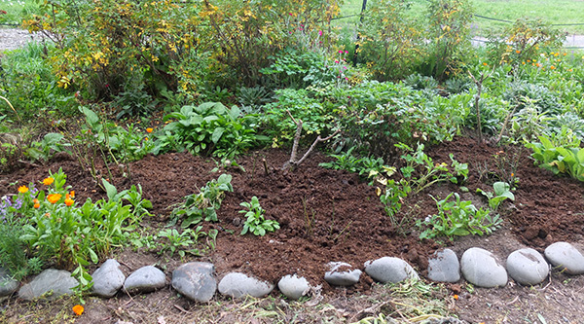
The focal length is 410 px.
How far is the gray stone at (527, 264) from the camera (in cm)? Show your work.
Edge pixels: (505, 266), (549, 266)
Real size ≈ 28.9 cm
Size in the image = 549 − 505 = 44 px
Depth = focal length × real size ÷ size in the image = 410 × 28.9 ÷ 44 = 269.3 cm
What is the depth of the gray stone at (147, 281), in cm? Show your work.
Edge pixels: (123, 286), (166, 279)
Real size ≈ 27.1 cm
Size in the image = √((166 − 123)² + (286 − 279)²) = 44 px
Depth = focal length × real size ÷ size in the image = 410 × 27.1 ÷ 44 = 252.5 cm
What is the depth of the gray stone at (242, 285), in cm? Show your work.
Edge pixels: (219, 280), (269, 293)
Real size ≈ 31.5 cm
Size in the image = √((269 − 219)² + (293 − 280)²) = 52 px
Depth = focal length × real size ÷ size in the image = 410 × 31.5 ÷ 52 = 248.4 cm
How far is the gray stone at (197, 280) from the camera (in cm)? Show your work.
Edge pixels: (171, 282), (217, 282)
Real size ≈ 28.4 cm
Size in the image = 217 − 171 = 46 px
Depth = focal length × real size ÷ size in the image = 410 × 28.4 ÷ 46 = 253.1 cm
